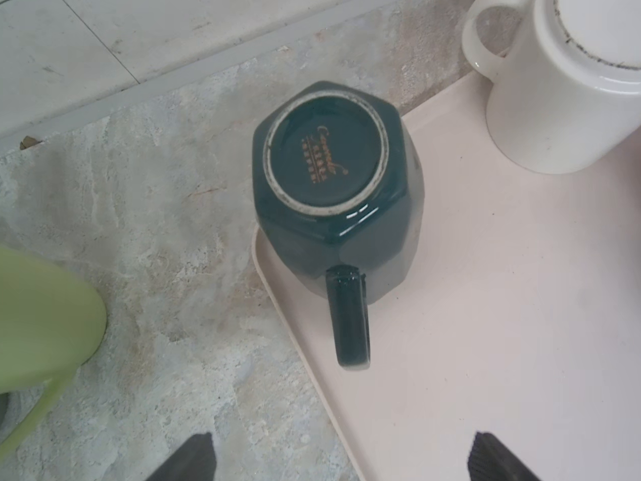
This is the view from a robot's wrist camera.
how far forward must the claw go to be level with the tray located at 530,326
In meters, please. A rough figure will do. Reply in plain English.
The along-axis distance from the fingertips to the tray located at 530,326 works out to 0.10 meters.
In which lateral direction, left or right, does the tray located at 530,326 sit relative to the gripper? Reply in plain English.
The lateral correction needed for the tray located at 530,326 is to the right.
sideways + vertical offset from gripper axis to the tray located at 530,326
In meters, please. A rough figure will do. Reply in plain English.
The in-plane displacement from the gripper axis to the tray located at 530,326 amounts to 0.11 meters to the right and 0.04 meters down.
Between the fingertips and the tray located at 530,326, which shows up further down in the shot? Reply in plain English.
The fingertips are further down in the shot.
